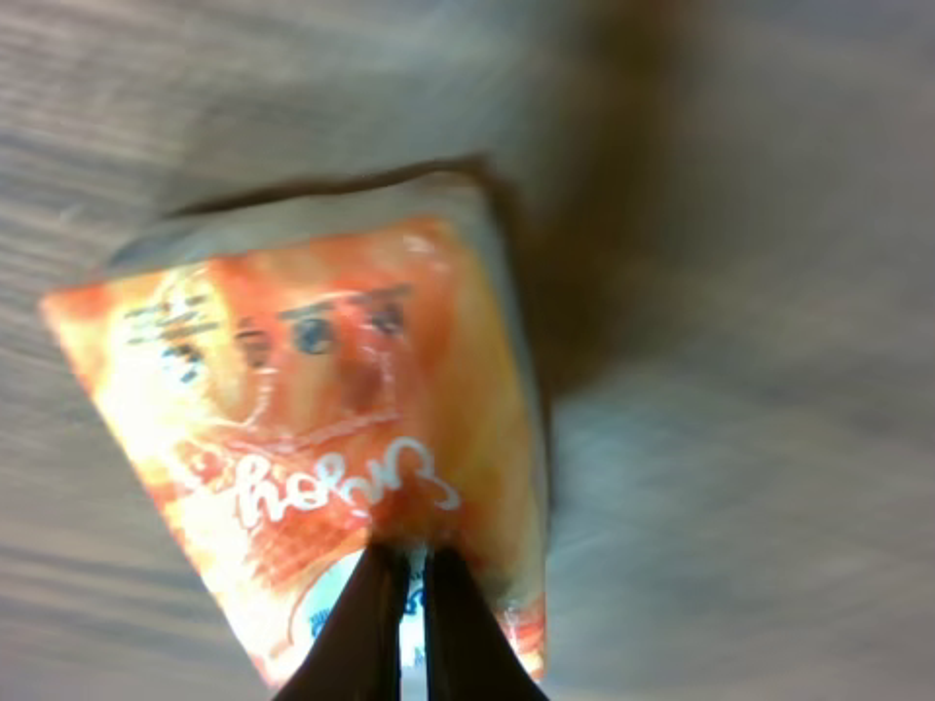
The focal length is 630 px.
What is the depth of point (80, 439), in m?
0.124
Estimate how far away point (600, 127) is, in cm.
7.7
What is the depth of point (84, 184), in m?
0.095
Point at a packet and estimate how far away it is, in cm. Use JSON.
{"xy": [293, 347], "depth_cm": 8.1}
